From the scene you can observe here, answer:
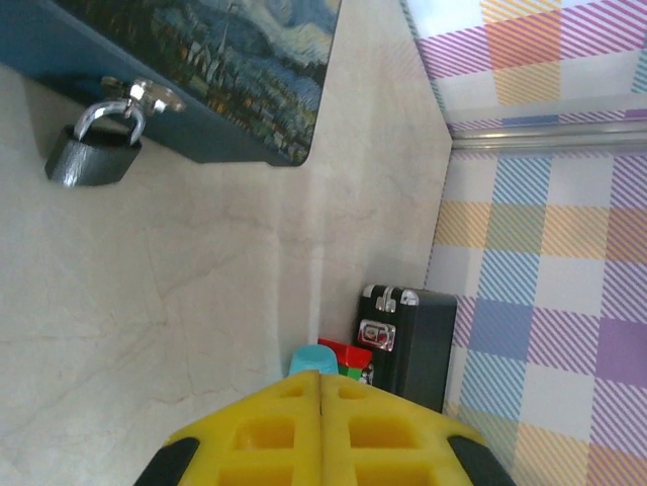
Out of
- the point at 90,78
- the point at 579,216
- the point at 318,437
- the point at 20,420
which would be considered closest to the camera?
the point at 318,437

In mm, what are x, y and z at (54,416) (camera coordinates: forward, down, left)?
(188, 82, 126)

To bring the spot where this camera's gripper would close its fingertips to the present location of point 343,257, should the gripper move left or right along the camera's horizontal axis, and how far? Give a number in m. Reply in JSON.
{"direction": "right", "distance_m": 0.026}

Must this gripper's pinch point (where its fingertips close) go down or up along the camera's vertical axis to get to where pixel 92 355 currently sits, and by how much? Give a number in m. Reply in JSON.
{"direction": "down", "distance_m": 0.022}

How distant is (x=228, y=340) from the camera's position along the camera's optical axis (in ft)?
0.93

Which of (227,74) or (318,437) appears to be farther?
(227,74)

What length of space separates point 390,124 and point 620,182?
423 millimetres

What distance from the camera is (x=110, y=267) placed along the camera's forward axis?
205 mm

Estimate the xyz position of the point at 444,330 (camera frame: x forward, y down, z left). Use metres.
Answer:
(0.531, 0.116, -0.170)

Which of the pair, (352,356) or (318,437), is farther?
(352,356)

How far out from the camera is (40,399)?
18.2 cm

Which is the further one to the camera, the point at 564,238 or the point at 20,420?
the point at 564,238

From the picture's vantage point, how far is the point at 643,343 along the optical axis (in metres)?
0.55

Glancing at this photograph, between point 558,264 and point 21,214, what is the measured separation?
2.285ft

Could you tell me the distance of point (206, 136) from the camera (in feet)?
0.61

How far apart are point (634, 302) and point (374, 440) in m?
0.67

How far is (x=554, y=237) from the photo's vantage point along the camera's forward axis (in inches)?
25.64

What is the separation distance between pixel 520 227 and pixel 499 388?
0.27 metres

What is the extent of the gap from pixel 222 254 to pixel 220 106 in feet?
0.43

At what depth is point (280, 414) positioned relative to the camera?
0.233 feet

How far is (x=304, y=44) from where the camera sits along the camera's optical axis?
20.1 cm

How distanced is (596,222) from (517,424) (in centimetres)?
34.1

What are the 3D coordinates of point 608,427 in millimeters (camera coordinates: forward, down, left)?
(541, 252, -399)

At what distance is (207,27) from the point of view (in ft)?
0.49

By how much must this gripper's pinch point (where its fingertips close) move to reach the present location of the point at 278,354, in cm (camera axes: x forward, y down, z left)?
(24.3, 5.8, 3.4)

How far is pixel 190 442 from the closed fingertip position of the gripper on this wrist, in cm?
3.7

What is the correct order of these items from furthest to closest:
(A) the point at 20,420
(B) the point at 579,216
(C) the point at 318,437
(B) the point at 579,216 > (A) the point at 20,420 > (C) the point at 318,437
